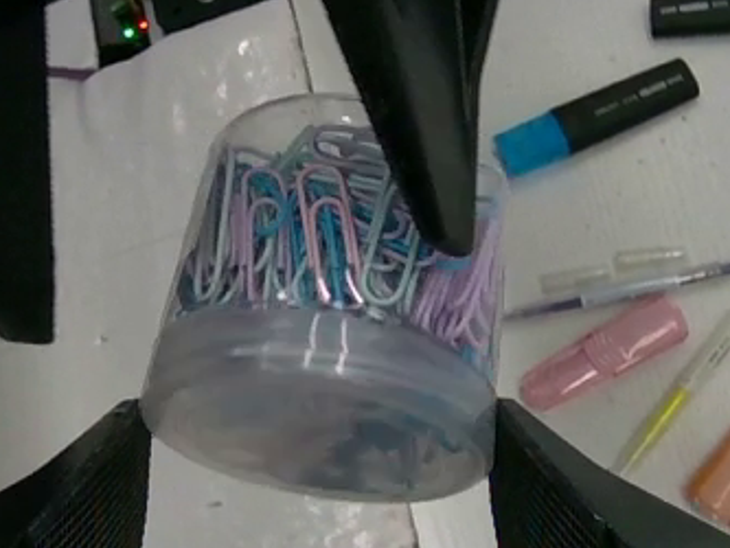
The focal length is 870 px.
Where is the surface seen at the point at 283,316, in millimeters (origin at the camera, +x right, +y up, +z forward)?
(-12, -6, 124)

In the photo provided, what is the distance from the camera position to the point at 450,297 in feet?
0.440

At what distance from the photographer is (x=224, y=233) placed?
0.449 feet

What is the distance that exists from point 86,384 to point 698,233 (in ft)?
1.107

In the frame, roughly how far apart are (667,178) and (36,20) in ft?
1.128

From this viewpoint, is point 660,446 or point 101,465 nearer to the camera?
point 101,465

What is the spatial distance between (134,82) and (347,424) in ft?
1.437

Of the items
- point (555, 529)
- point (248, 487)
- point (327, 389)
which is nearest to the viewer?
point (555, 529)

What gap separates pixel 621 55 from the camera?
0.469 metres

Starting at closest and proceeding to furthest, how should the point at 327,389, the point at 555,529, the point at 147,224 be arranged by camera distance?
the point at 555,529 < the point at 327,389 < the point at 147,224

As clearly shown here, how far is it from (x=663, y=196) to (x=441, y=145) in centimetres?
35.3

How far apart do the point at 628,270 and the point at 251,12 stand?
0.862 feet

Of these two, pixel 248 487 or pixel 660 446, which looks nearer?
pixel 660 446

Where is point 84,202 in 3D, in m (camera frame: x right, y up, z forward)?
(-0.167, 0.042, 0.508)

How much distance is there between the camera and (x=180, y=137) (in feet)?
1.655

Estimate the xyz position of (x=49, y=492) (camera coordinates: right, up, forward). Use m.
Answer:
(-0.036, -0.025, 0.097)

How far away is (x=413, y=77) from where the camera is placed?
118 millimetres

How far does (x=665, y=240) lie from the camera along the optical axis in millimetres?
442

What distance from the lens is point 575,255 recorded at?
0.449m

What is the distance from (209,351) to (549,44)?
15.66 inches

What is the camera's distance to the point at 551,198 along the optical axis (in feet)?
1.505

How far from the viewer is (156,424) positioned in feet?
0.458

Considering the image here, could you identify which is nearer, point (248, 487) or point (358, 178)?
point (358, 178)
